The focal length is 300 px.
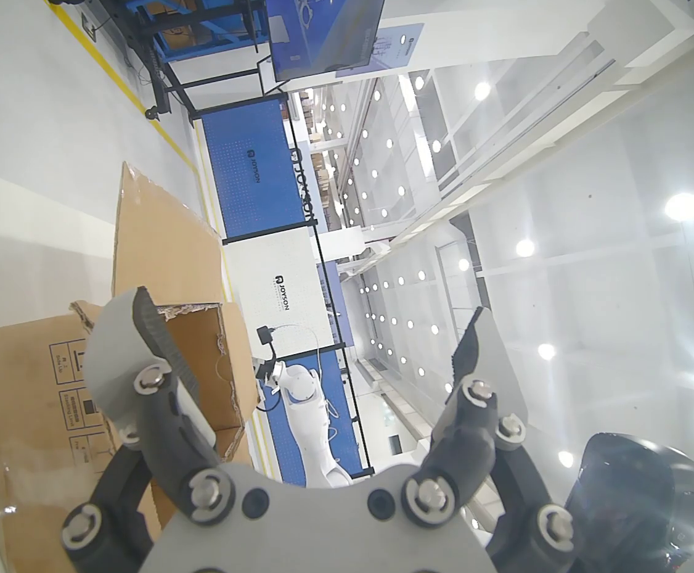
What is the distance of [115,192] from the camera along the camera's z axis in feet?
4.872

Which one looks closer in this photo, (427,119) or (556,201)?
(556,201)

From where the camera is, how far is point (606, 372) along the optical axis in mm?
3659

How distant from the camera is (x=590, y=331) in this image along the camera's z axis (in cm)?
379.0

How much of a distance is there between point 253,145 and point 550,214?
12.719 feet

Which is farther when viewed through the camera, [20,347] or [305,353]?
[305,353]

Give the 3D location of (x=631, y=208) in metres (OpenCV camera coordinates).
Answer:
(3.184, -0.871, 3.357)

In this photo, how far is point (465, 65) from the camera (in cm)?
416.0

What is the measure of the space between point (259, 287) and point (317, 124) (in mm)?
4515

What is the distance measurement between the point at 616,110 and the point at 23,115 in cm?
499.8

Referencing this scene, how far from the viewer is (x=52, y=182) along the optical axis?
104.2 cm

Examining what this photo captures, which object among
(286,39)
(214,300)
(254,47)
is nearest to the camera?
(214,300)

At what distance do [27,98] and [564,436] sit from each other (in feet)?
19.627

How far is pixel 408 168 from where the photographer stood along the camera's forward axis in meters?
5.642

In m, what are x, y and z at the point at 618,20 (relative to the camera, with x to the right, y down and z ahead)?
(2.440, -2.380, 2.518)

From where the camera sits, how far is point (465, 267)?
5.265 metres

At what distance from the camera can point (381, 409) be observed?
20.281 feet

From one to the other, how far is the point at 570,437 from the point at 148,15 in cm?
636.9

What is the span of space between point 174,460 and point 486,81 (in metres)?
5.226

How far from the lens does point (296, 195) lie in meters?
3.244

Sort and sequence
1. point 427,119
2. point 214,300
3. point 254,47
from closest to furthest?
point 214,300 < point 254,47 < point 427,119

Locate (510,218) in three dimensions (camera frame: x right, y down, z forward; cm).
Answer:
(238.8, -99.3, 448.3)
